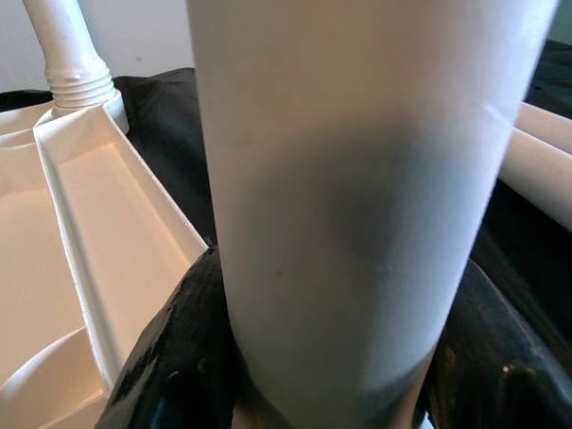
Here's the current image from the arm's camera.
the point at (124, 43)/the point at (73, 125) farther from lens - the point at (124, 43)
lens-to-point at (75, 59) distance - 344 mm
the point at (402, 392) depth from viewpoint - 61 mm
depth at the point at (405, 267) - 51 mm
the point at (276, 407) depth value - 65 mm
